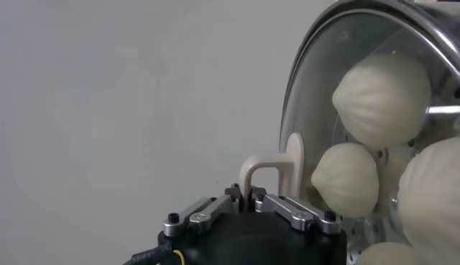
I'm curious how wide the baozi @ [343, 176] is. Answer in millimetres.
63

